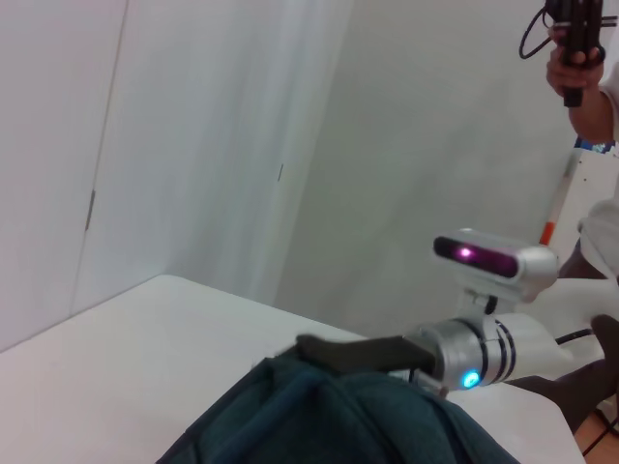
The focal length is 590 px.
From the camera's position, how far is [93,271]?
2.196ft

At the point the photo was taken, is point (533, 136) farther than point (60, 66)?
Yes

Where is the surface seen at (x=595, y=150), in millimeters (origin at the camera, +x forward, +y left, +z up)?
(1600, -784, 229)

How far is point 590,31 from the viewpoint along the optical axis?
74.9 centimetres

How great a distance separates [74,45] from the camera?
20.33 inches

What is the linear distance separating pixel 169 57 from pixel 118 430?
0.415m

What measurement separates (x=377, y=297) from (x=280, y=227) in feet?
1.376

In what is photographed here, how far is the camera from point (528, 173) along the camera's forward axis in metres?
1.646

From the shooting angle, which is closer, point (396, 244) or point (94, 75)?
point (94, 75)

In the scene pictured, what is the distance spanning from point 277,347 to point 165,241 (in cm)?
23.8

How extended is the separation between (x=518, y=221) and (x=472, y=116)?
327mm

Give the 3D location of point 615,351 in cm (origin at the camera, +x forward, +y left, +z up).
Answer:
(102.4, -53.7, -20.0)

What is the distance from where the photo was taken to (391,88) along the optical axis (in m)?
1.663

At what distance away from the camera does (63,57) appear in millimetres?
505

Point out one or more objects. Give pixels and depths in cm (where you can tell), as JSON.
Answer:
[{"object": "white table", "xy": [126, 337], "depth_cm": 65.2}, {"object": "blue bag", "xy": [319, 416]}, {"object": "dark arm link", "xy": [358, 354]}]

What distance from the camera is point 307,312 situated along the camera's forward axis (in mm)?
1854

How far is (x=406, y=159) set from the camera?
169.7cm

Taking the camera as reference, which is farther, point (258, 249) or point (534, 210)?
point (534, 210)
